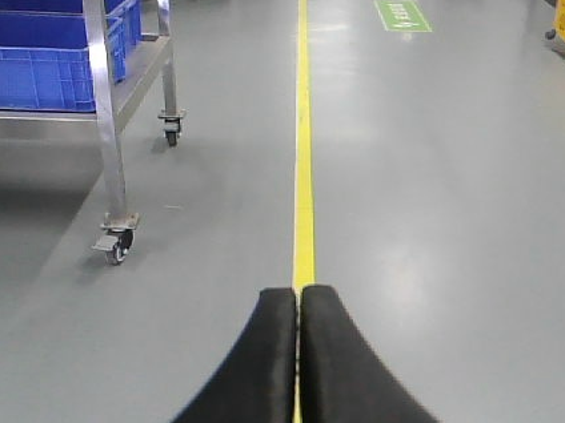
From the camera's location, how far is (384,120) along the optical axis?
255.5 cm

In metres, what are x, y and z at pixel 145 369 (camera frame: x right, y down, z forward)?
(-0.277, 0.320, 1.373)

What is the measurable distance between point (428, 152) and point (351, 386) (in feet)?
7.507

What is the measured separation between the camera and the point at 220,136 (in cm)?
241.2

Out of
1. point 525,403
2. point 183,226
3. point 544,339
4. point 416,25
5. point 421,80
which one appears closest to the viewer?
point 525,403

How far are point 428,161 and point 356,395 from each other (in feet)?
7.277

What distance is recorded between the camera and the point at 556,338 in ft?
5.087

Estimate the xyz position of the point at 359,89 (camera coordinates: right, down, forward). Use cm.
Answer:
(34.0, -54.2, 288.9)

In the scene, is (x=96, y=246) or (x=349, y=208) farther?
(x=349, y=208)

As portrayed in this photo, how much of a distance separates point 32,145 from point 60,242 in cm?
75.6

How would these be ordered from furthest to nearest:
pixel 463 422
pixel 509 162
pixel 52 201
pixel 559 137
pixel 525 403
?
pixel 559 137 > pixel 509 162 > pixel 52 201 > pixel 525 403 > pixel 463 422

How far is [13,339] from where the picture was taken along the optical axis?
1.522m

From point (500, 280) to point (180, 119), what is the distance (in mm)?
1226

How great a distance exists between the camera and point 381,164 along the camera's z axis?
86.87 inches

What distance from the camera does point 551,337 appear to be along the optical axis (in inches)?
61.19

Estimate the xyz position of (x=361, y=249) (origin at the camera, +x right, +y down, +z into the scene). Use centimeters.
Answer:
(21.1, 10.1, 176.1)

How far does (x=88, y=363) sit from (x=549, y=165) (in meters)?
1.716

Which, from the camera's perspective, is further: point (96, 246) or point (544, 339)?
point (96, 246)

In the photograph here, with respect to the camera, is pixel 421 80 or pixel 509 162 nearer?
pixel 509 162

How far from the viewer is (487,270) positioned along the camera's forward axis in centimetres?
177.5

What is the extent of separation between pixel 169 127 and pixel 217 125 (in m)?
0.240

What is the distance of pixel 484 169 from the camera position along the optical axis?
2295 millimetres

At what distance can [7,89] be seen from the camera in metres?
1.662
